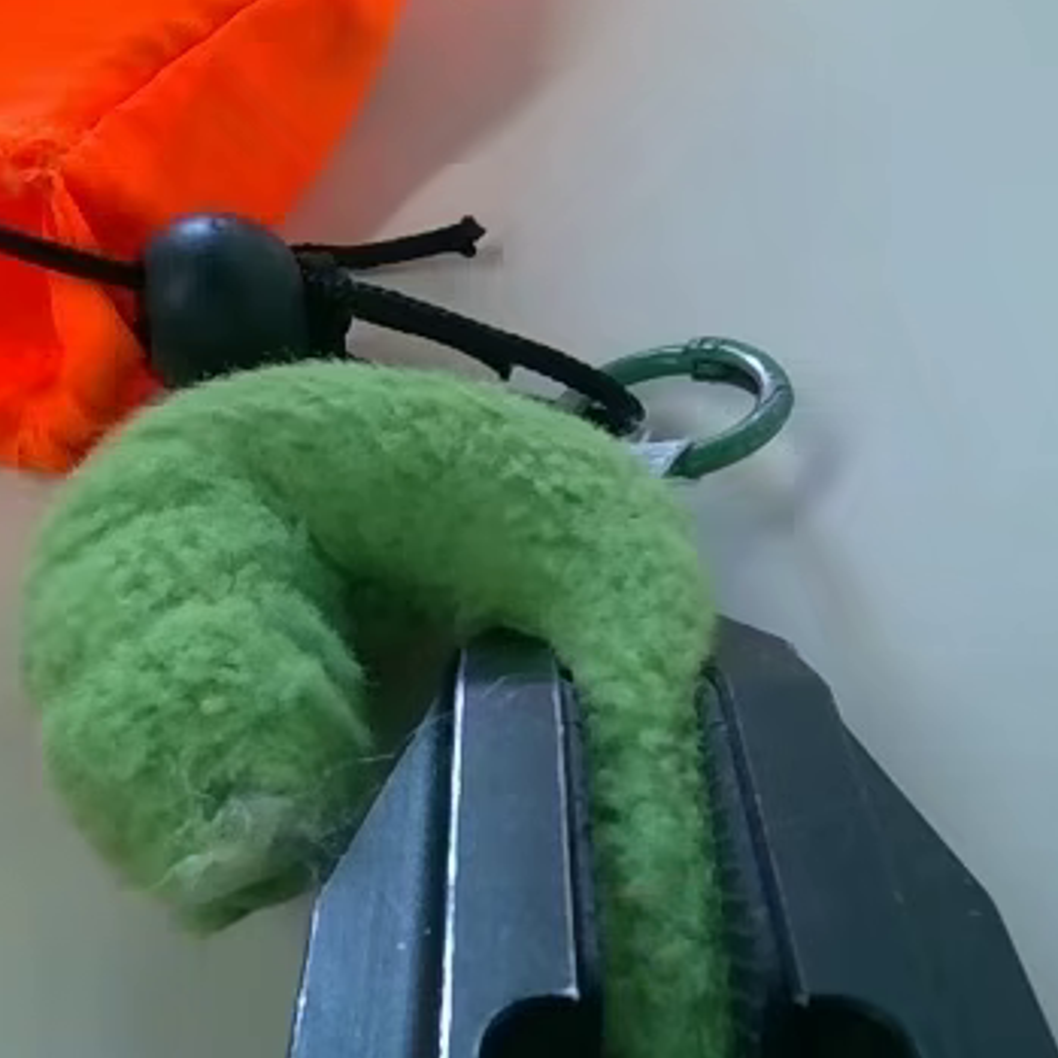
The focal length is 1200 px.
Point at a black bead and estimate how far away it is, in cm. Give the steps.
Location: (222, 280)
Opposite edges: (145, 308), (300, 280)
Size in pixels = √((300 - 145)² + (308 - 280)²) = 158 px
Actual size ≈ 1.6 cm
Distance from the camera = focal length · actual size / size in pixels = 1200 · 1.6 / 158 = 12.2 cm
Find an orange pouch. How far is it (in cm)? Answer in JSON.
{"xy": [74, 56], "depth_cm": 14.8}
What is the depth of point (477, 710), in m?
0.076
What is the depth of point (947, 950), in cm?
6.0
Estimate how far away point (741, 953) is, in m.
0.063
